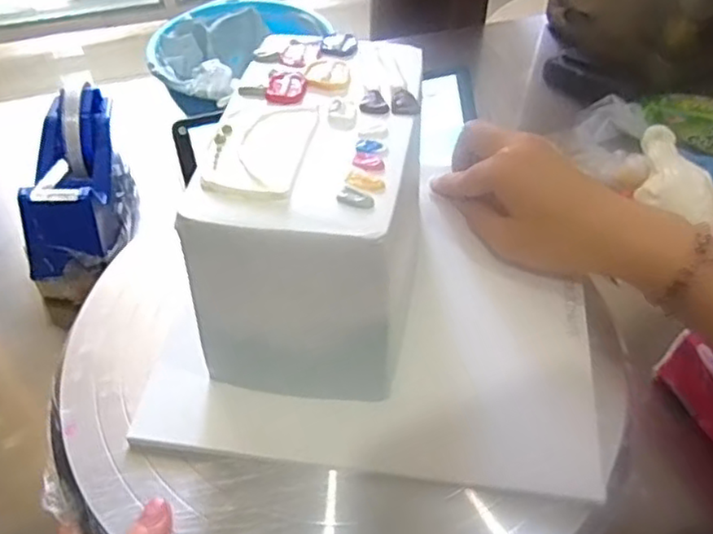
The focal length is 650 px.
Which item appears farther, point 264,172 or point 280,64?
point 280,64

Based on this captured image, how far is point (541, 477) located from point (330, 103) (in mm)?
190

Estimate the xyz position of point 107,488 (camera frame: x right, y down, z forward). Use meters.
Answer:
(-0.112, 0.099, 0.292)

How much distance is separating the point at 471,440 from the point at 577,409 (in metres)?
0.054

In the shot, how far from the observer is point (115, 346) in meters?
0.345

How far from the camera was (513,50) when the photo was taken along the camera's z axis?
0.780 metres

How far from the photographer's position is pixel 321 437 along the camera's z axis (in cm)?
30.2

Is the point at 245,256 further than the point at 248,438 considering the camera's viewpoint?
No

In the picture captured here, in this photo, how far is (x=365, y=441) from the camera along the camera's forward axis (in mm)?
300

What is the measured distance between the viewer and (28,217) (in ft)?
1.552

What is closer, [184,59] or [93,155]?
[93,155]

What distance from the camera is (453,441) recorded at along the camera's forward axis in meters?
0.302

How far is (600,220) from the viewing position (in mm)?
320

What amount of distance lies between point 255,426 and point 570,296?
179 millimetres

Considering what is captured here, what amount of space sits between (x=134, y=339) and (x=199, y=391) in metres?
0.056

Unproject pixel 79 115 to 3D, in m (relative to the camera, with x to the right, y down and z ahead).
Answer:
(-0.223, -0.122, 0.526)

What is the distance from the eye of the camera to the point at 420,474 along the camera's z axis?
0.292 meters

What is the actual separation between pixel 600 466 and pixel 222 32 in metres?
0.591

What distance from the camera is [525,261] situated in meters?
0.351

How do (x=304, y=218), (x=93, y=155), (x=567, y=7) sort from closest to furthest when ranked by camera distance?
(x=304, y=218) → (x=93, y=155) → (x=567, y=7)

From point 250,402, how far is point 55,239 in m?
0.260

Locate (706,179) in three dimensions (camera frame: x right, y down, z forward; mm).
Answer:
(288, -72, 538)

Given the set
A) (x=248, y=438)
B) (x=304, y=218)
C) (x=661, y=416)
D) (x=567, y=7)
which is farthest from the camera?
(x=567, y=7)
